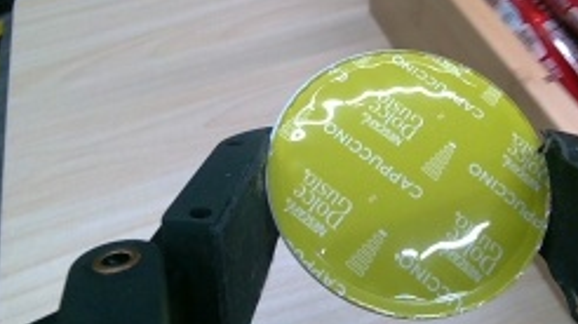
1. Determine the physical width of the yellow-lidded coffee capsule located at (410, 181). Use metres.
0.05 metres
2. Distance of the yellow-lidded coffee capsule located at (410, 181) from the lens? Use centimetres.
8 centimetres
